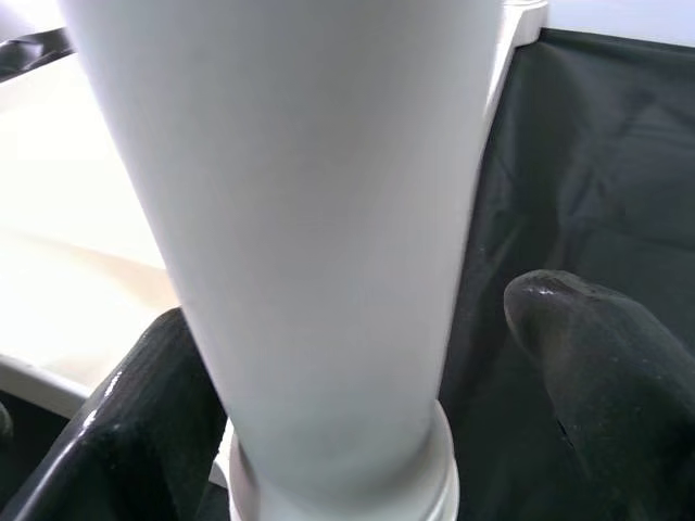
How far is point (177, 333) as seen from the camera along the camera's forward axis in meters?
0.070

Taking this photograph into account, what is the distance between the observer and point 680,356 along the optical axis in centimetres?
6.2

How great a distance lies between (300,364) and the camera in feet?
0.182

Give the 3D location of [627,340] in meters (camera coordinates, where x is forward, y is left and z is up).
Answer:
(0.066, -0.042, -0.013)

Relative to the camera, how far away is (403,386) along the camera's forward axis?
0.061m

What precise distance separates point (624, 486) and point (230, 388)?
0.191 ft

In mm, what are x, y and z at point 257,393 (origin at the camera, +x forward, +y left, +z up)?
(61, 12, -19)

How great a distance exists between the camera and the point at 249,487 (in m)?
0.077

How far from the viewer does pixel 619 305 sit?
72 mm

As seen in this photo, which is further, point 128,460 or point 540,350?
point 540,350

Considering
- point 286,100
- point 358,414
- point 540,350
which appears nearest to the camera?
point 286,100

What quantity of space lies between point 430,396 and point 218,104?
55mm

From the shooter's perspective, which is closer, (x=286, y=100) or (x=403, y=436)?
(x=286, y=100)

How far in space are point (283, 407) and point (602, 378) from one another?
48 millimetres

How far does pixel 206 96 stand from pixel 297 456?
52mm

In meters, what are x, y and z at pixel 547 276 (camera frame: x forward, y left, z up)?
(0.090, -0.041, -0.005)

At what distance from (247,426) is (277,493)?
0.015 metres

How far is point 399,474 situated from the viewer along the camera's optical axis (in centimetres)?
7.1

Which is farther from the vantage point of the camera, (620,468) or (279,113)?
(620,468)

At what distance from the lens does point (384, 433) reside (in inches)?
2.50

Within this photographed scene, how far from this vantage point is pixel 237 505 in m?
0.080

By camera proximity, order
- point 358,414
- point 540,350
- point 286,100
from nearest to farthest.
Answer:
point 286,100
point 358,414
point 540,350
